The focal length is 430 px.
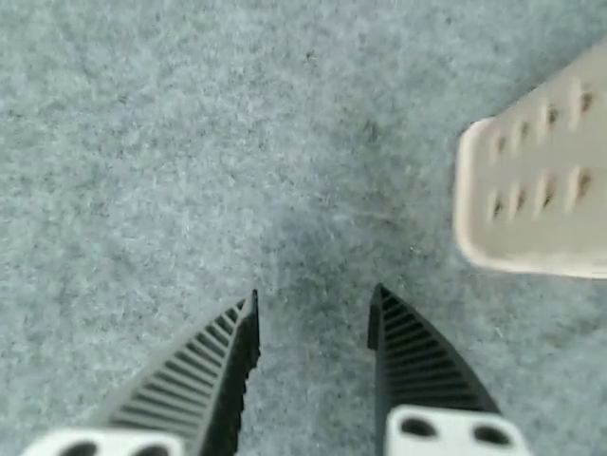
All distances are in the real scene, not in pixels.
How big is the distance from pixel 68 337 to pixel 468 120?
0.198 metres

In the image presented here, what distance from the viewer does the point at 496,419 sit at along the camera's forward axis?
0.244ft

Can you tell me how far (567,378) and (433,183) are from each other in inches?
3.79

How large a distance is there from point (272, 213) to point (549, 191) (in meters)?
0.103

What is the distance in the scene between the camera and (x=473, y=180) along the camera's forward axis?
18.3 cm

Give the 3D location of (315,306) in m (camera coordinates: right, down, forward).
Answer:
(0.006, 0.032, 0.179)

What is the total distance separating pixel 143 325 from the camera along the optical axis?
6.92 inches

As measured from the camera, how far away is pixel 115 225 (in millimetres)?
183

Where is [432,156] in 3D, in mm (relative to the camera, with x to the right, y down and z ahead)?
(60, -34, 194)

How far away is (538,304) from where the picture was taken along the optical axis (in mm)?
181

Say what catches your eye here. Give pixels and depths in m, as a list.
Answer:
- basket (536, 190): 0.138 m

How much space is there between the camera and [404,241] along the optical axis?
0.606ft

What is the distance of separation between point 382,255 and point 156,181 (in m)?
0.103

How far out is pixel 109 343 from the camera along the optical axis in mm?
175

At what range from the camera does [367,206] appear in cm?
18.7
